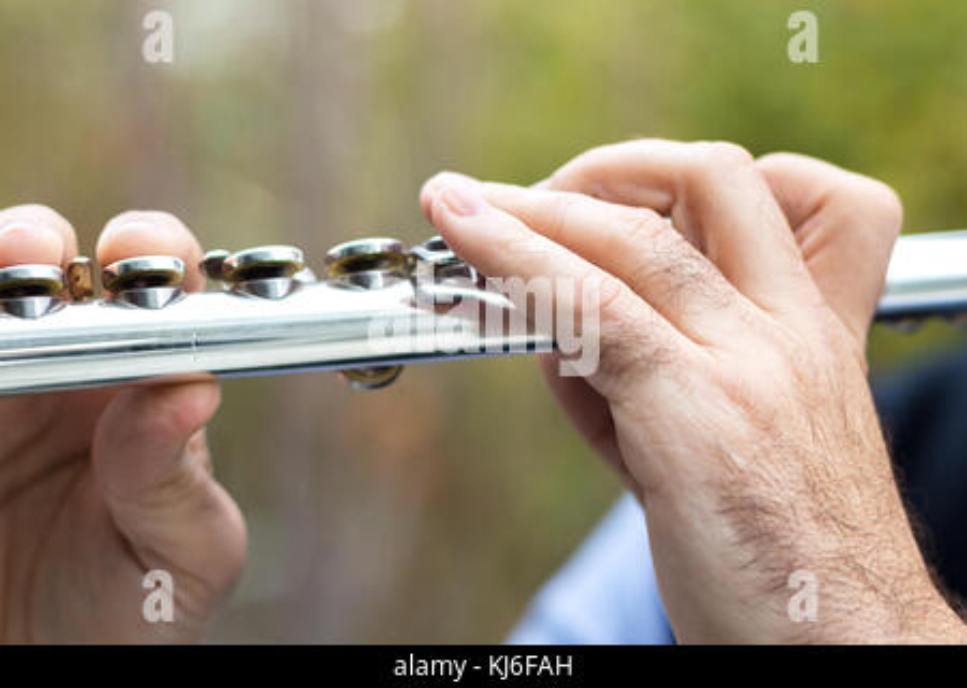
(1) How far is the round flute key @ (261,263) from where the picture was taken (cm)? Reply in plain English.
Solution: It's 28.9 centimetres away.
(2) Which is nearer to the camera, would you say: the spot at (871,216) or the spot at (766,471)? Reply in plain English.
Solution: Looks like the spot at (766,471).
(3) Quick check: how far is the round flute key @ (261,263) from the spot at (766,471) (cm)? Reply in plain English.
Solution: Looks like 11.1 centimetres.
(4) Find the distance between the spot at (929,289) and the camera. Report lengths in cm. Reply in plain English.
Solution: It's roughly 33.4 centimetres from the lens.
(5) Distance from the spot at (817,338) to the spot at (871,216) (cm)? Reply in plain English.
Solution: Looks like 4.6 centimetres.
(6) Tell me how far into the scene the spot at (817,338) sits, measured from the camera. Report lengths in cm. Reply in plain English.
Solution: Estimated at 30.4 centimetres.
